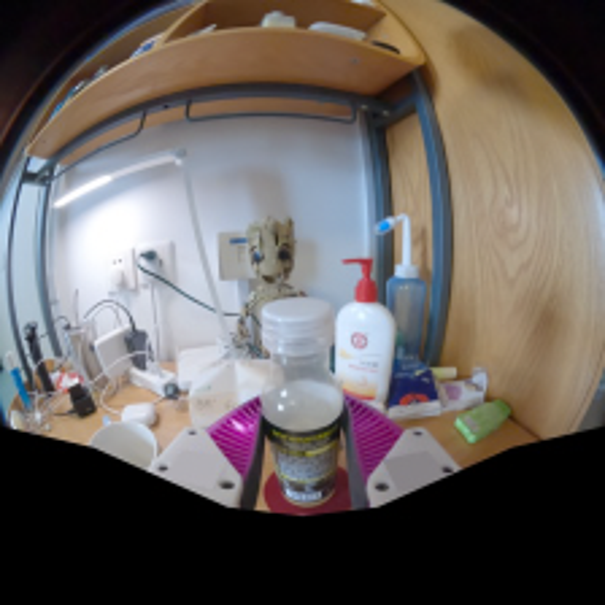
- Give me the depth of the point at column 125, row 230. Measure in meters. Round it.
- approximately 0.36 m
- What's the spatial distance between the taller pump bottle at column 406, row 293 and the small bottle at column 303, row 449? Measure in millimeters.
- approximately 288 mm
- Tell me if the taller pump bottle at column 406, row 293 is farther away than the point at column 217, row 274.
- nope
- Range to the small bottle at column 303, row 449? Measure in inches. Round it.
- approximately 4 in
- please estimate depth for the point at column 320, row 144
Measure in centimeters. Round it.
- approximately 43 cm
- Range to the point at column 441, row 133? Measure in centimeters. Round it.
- approximately 25 cm
